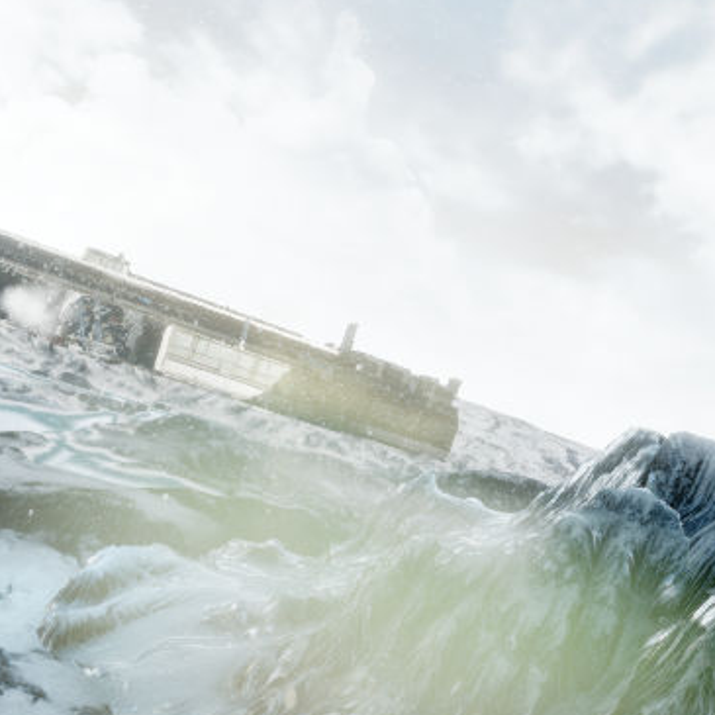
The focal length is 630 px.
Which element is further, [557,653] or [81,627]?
[81,627]

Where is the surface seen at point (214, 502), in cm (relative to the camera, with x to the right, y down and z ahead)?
(-344, 358, 1485)

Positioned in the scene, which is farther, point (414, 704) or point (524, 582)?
point (524, 582)

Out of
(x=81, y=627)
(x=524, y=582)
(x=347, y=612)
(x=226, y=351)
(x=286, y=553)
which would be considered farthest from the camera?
(x=226, y=351)

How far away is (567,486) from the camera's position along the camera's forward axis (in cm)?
872

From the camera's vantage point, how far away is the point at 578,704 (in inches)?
193

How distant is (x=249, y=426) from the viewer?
3165 cm

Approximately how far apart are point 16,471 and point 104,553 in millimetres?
5310

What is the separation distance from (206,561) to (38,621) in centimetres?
327

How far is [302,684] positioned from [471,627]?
1.80 m

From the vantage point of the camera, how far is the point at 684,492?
278 inches

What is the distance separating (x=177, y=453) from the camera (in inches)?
778

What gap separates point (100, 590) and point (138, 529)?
3054 millimetres

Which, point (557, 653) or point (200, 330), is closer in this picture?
point (557, 653)

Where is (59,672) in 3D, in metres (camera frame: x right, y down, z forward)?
(-3.47, 3.70, 6.93)

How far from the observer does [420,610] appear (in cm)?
579

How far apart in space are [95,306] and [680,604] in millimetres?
43201

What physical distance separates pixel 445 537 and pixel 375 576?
0.89 metres

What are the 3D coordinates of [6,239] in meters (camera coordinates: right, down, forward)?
(-19.36, -6.13, 36.52)

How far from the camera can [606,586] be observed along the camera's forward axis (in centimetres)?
565

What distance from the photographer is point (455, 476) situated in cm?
2698

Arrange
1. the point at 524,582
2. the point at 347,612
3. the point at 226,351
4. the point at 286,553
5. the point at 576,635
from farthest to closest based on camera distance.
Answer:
the point at 226,351 > the point at 286,553 > the point at 347,612 > the point at 524,582 > the point at 576,635

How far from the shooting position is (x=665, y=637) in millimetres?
4966
